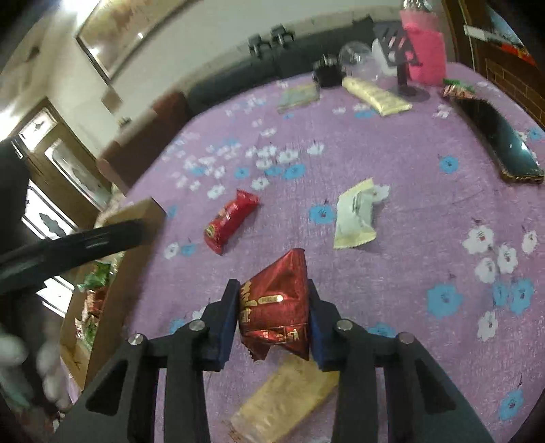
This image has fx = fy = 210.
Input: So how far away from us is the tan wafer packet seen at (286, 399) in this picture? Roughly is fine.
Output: Around 9 cm
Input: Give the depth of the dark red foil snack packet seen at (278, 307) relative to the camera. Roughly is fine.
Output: Around 9 cm
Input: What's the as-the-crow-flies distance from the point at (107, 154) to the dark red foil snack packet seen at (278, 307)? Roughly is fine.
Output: Around 145 cm
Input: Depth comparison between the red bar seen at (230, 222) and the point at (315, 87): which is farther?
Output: The point at (315, 87)
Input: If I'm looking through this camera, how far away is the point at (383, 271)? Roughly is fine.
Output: Around 12 cm
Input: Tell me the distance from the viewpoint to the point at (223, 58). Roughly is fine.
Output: Around 120 cm
